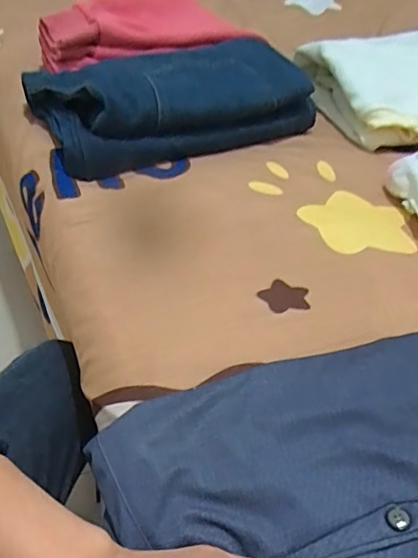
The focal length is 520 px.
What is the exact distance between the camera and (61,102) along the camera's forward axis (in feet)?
2.109

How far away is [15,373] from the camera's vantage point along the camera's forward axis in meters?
0.549

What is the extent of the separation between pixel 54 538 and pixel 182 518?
0.085 m

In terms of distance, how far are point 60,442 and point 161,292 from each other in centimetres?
21.4

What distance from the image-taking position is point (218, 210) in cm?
56.3

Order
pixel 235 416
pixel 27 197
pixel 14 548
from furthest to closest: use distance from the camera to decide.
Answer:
1. pixel 27 197
2. pixel 235 416
3. pixel 14 548

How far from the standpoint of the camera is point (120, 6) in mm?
795

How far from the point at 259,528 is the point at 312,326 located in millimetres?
187

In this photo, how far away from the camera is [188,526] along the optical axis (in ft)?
1.045

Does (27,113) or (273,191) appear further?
(27,113)

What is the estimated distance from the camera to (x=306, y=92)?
67.0cm

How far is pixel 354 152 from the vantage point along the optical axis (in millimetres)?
681

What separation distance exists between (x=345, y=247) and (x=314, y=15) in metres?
0.611

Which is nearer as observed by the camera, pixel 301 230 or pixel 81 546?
pixel 81 546

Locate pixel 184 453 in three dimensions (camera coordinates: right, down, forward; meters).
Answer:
(-0.017, 0.122, 0.348)

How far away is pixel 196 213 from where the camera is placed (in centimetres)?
55.7

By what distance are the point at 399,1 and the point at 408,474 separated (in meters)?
0.940

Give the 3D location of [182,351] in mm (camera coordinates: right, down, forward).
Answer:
(-23, 62, 430)

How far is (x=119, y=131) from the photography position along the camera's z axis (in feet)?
1.924

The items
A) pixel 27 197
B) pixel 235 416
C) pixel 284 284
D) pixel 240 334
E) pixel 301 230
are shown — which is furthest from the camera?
pixel 27 197

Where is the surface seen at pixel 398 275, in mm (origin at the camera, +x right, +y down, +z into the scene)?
(177, 0, 518)

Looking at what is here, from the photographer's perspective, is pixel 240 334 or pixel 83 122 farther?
pixel 83 122

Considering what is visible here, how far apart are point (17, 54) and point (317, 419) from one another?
2.379ft
